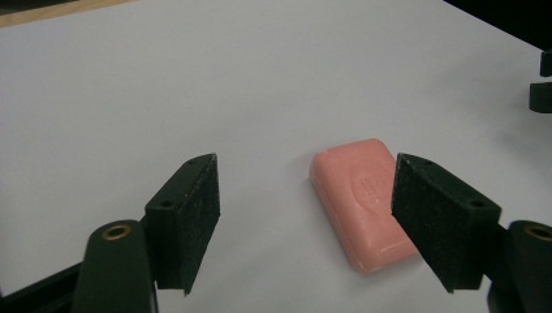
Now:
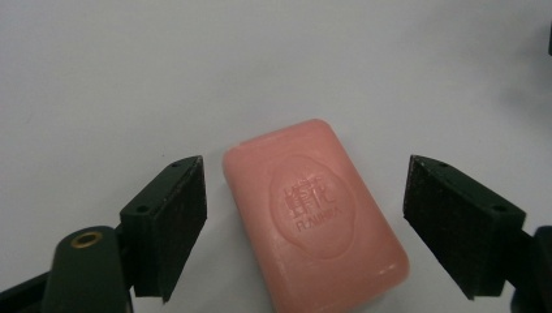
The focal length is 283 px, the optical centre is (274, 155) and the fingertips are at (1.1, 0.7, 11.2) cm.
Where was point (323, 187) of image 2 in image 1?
[384, 179]
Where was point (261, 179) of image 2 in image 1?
[343, 171]
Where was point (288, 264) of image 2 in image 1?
[367, 222]
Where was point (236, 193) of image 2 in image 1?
[326, 180]
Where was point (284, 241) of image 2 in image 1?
[363, 209]
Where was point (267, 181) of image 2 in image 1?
[348, 173]
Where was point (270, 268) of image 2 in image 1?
[354, 225]
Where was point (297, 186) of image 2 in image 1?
[368, 177]
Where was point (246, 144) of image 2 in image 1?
[331, 150]
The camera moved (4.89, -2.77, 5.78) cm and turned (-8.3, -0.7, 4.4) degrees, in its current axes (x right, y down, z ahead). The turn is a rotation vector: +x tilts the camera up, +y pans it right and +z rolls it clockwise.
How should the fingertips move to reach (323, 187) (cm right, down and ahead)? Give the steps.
In image 1: (384, 179)
Lens distortion: small
With the camera's turn undone = (384, 179) rotated by (8.3, 0.7, -4.4) degrees = (388, 129)
Shift in x = 388 - 323 = 65 px
Pixels from centre = 388 - 274 = 114 px
Depth = (focal length · move right - pixels from centre · move ahead) / shift = (283 · 4.89 - 114 · 5.78) / 65 = (1383.87 - 658.92) / 65 = 724.95 / 65 = 11.2 cm
Right of the camera = (x - centre x) · depth / focal length = (323 - 274) · 11.2 / 283 = 1.9 cm
Down from the camera = (y - centre y) · depth / focal length = (187 - 155) · 11.2 / 283 = 1.3 cm
Offset = (right, down, depth) - fingertips = (1.9, 1.3, 11.2) - (1.1, 0.7, 11.2) = (0.8, 0.6, 0.0) cm
Between the fingers? yes
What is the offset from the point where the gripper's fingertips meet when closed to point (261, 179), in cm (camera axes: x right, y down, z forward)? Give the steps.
In image 1: (343, 171)
Lens distortion: small
With the camera's turn undone = (343, 171) rotated by (8.3, 0.7, -4.4) degrees = (346, 124)
Shift in x = 346 - 261 = 85 px
Pixels from centre = 346 - 274 = 72 px
Depth = (focal length · move right - pixels from centre · move ahead) / shift = (283 · 4.89 - 72 · 5.78) / 85 = (1383.87 - 416.16) / 85 = 967.71 / 85 = 11.4 cm
Right of the camera = (x - centre x) · depth / focal length = (261 - 274) · 11.4 / 283 = -0.5 cm
Down from the camera = (y - centre y) · depth / focal length = (179 - 155) · 11.4 / 283 = 1.0 cm
Offset = (right, down, depth) - fingertips = (-0.5, 1.0, 11.4) - (1.1, 0.7, 11.2) = (-1.6, 0.3, 0.2) cm
Between the fingers? yes
